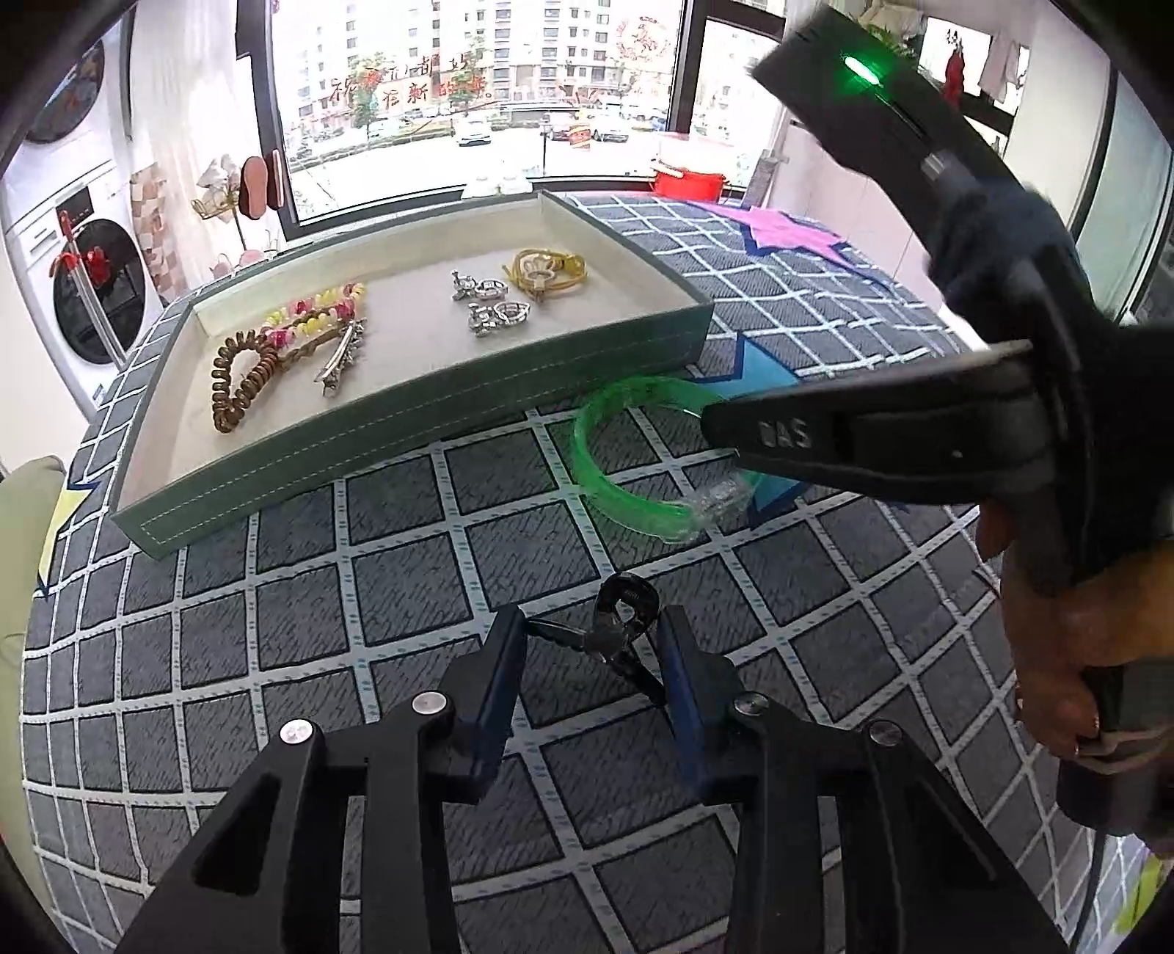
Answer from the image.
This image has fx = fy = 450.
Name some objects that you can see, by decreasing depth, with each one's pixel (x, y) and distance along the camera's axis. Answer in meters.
1. red plastic container: [669, 182]; 1.500 m
2. yellow hair tie: [537, 273]; 0.252 m
3. silver hair clip: [484, 320]; 0.226 m
4. silver hair clip: [345, 355]; 0.199 m
5. brown coil hair tie: [228, 409]; 0.165 m
6. green bracelet: [676, 522]; 0.154 m

